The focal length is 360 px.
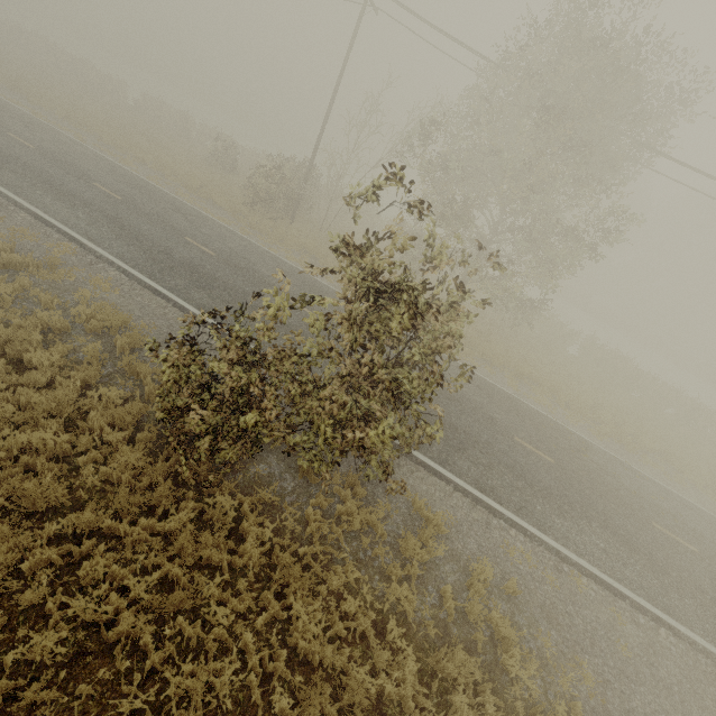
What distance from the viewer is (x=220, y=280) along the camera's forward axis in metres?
13.2

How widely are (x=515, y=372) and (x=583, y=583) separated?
10.4 metres

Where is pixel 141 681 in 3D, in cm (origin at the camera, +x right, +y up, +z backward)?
(-284, -426, -473)

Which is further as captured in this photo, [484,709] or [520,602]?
[520,602]

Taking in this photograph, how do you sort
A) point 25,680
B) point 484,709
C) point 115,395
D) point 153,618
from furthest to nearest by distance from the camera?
point 115,395 > point 484,709 > point 153,618 > point 25,680

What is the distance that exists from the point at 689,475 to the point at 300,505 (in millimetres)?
18347

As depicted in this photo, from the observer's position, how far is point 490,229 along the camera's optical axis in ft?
67.1

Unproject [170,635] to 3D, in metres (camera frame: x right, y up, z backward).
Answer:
(-2.71, -4.00, -5.17)

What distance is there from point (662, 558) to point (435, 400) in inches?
310

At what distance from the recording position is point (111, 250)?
12.0 metres

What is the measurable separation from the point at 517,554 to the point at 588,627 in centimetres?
185

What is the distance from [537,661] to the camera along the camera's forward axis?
6880 millimetres

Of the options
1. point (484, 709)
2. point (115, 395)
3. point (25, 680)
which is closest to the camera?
point (25, 680)

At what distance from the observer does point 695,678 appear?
315 inches

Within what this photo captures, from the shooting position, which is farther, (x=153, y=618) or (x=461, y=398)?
(x=461, y=398)

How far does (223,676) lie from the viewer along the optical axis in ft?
16.0

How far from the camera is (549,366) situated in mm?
20782

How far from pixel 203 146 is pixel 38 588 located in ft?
113

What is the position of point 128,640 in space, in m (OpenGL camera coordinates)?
(-3.18, -3.91, -4.98)

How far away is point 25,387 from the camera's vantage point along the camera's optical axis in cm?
704

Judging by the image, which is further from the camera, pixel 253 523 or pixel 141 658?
pixel 253 523
